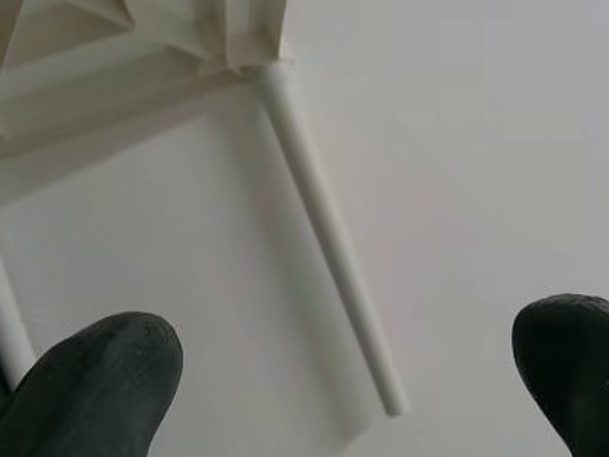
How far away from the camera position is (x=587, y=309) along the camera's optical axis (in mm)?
88

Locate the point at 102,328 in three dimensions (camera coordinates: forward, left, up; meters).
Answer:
(0.086, 0.030, -0.015)

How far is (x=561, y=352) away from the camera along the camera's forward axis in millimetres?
88

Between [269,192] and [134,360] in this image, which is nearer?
[134,360]

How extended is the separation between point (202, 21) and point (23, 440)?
0.341 m

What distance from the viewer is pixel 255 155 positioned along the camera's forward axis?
470mm

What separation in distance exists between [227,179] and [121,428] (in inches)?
15.86

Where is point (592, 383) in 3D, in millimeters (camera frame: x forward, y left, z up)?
(79, -39, -21)

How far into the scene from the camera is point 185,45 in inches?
15.21

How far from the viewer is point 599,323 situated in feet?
0.271

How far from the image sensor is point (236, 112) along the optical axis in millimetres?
467

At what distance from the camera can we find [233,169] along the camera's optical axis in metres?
0.470

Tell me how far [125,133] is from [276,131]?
0.119 m

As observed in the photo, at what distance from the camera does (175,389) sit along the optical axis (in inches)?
3.92

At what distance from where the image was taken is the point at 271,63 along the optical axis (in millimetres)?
437

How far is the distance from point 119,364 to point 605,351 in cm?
6.5

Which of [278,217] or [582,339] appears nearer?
[582,339]

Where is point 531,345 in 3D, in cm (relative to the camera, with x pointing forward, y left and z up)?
(9.7, -3.8, -1.9)

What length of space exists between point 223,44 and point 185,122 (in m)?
0.089

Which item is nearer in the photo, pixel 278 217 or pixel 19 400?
pixel 19 400

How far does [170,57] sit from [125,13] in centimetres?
5.9
